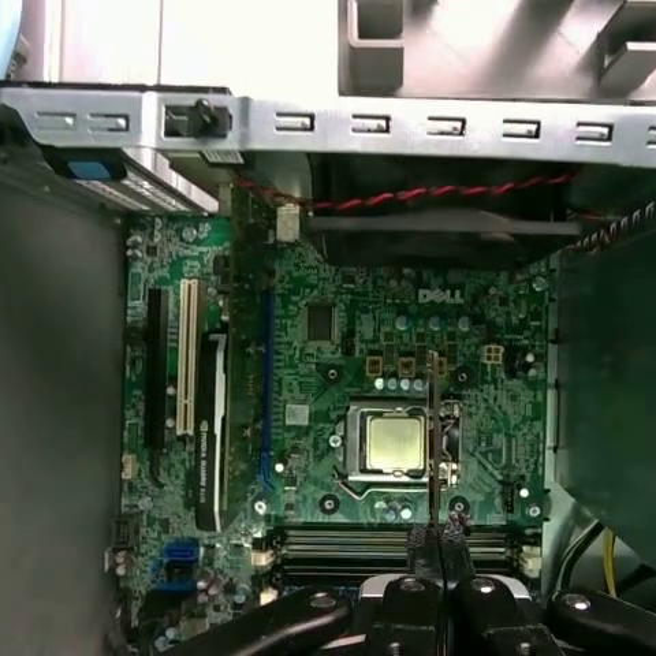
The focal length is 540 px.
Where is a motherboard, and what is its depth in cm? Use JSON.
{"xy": [275, 438], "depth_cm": 31.3}
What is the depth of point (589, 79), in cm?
32.5
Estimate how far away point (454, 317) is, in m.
0.32
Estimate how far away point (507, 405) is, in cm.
31.7
